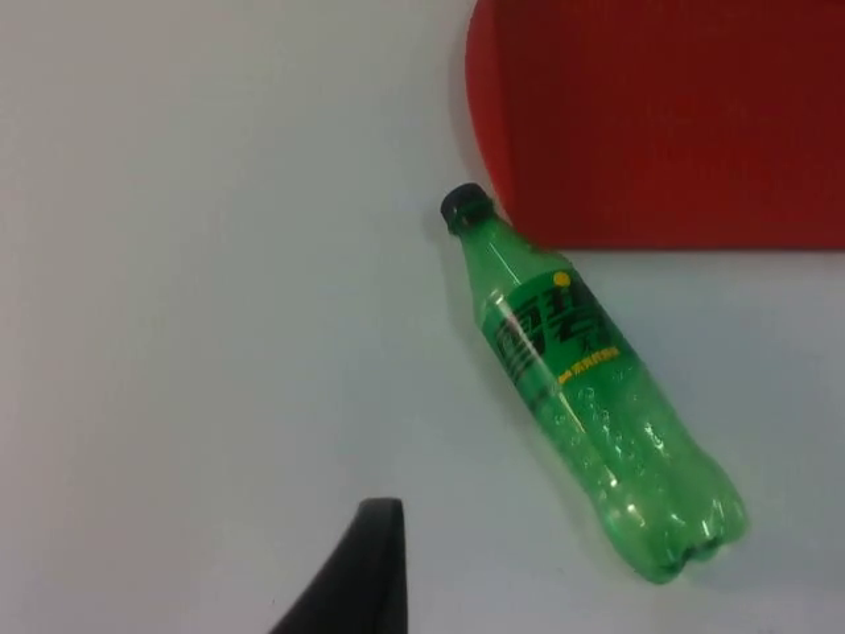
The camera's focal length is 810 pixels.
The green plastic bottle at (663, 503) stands 6 centimetres high.
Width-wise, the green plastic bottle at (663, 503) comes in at 6 centimetres.
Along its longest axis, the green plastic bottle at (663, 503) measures 24 centimetres.
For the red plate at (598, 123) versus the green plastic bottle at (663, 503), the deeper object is the red plate.
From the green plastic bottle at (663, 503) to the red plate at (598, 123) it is 28 centimetres.
